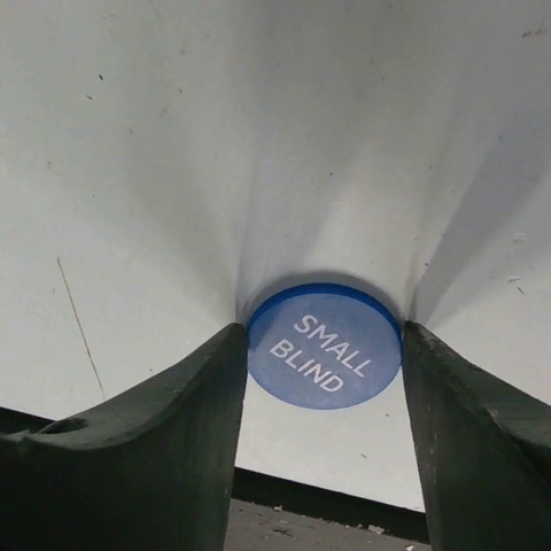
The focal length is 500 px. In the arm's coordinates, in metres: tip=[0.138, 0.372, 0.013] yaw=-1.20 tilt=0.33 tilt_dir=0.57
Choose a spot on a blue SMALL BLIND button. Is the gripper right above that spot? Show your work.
Blue SMALL BLIND button: pixel (323, 332)
Where the gripper would land: (323, 334)
Gap right in the image ≈ 0.001 m
Gap up in the image ≈ 0.004 m
Image right, in the arm's axes = (cos(yaw), sin(yaw)) = (cos(-1.20), sin(-1.20)) = (0.362, -0.932)
Image up, in the arm's axes = (-sin(yaw), cos(yaw)) = (0.932, 0.362)
Move = gap right * image right + gap up * image up = 0.001 * (0.362, -0.932) + 0.004 * (0.932, 0.362) = (0.004, 0.001) m
Target = tip + move = (0.138, 0.372) + (0.004, 0.001) = (0.142, 0.373) m
Length of the move = sqrt(0.004^2 + 0.001^2) = 0.004 m
Lined up (within 0.02 m)? 0.004 < 0.02, so yes
